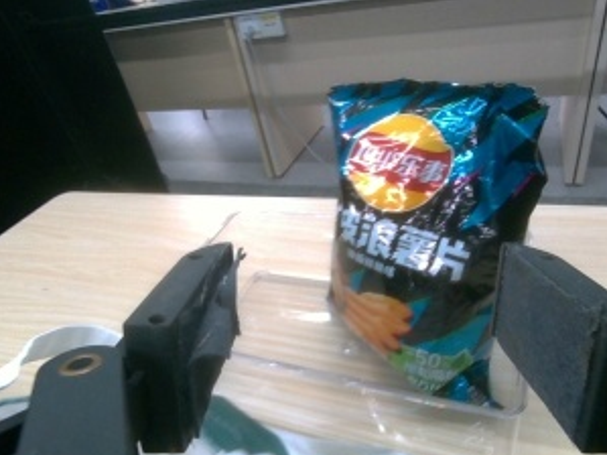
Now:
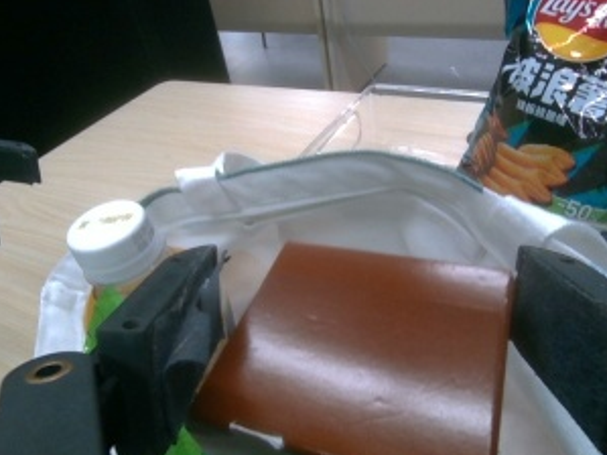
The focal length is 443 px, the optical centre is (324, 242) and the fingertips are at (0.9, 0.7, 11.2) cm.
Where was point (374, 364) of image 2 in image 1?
out of view
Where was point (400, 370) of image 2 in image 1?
out of view
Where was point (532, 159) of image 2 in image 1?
[374, 307]
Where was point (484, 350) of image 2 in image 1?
out of view
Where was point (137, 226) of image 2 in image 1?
out of view
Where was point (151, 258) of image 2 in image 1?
out of view
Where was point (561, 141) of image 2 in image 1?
[394, 291]
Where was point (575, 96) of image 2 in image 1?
[398, 247]
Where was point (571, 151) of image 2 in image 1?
[406, 301]
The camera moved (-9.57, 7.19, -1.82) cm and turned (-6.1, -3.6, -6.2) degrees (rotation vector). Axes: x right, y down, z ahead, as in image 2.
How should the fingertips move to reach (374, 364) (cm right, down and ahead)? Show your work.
Same point in image 1: out of view, so can't triangulate
Depth by eye ≈ 7.8 cm
Right of the camera = (x - centre x) × depth / focal length = (374 - 324) × 7.8 / 443 = 0.9 cm
Down from the camera = (y - centre y) × depth / focal length = (364 - 242) × 7.8 / 443 = 2.1 cm
Offset = (right, down, depth) - fingertips = (0.9, 2.1, 7.8) - (0.9, 0.7, 11.2) = (0.0, 1.4, -3.4) cm
Would closing now pinch that exact spot? maybe
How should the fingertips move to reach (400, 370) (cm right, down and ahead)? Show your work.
Same point in image 1: out of view, so can't triangulate
Depth by eye ≈ 7.6 cm
Right of the camera = (x - centre x) × depth / focal length = (400 - 324) × 7.6 / 443 = 1.3 cm
Down from the camera = (y - centre y) × depth / focal length = (370 - 242) × 7.6 / 443 = 2.2 cm
Offset = (right, down, depth) - fingertips = (1.3, 2.2, 7.6) - (0.9, 0.7, 11.2) = (0.4, 1.5, -3.6) cm
Would closing now pinch that exact spot? maybe
